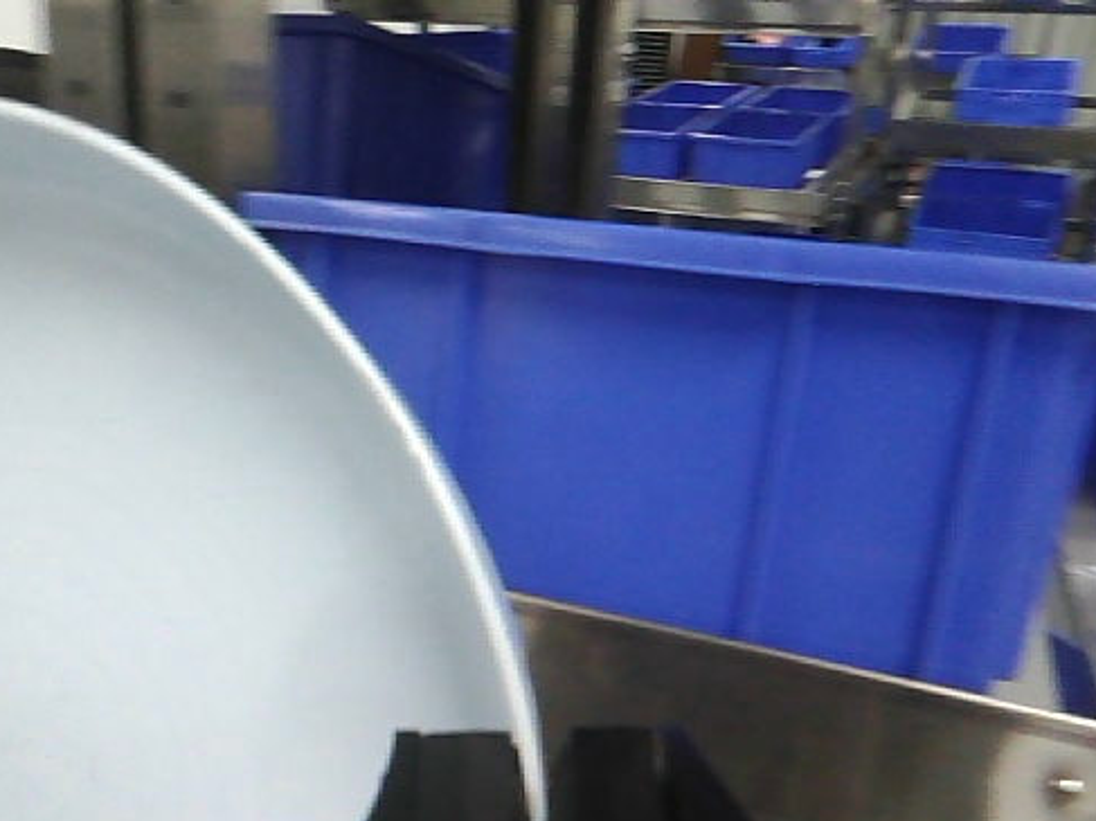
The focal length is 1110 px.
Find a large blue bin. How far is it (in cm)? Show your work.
Location: (712, 428)
Edges: (666, 625), (702, 235)
Span in the image = √((702 - 666)² + (625 - 235)²) = 392 px
Physical span ≈ 15.3 cm
Depth = focal length · physical span / span in the image = 1110 · 15.3 / 392 = 43.3 cm
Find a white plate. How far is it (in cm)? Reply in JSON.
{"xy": [82, 630], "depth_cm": 16.8}
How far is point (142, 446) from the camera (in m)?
0.163
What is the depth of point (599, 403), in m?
0.439
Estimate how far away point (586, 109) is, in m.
1.000
